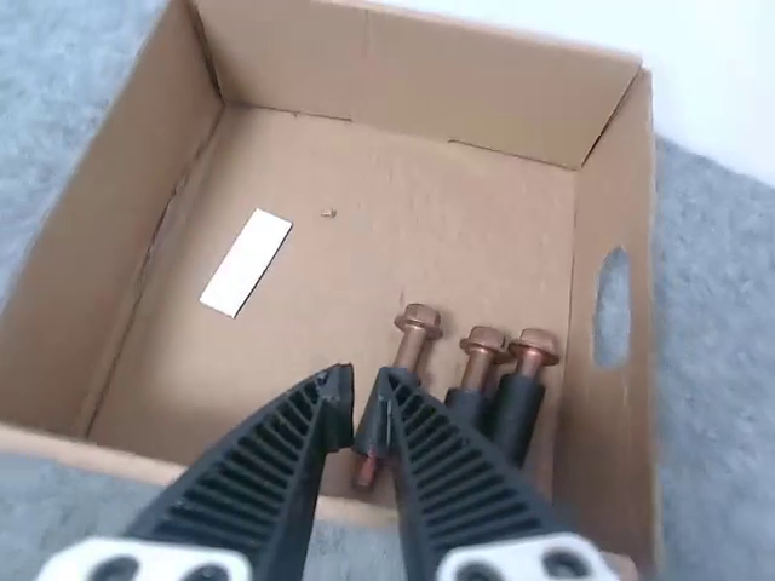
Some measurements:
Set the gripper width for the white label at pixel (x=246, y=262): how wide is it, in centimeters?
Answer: Maybe 1.9 centimeters.
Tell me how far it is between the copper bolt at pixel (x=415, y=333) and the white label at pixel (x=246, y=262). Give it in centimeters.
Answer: approx 8.1 centimeters
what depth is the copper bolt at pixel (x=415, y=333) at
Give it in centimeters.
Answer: About 22.4 centimeters from the camera.
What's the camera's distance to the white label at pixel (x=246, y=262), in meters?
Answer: Estimated at 0.240 meters.
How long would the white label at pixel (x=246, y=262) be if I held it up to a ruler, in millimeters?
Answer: Roughly 51 millimeters.
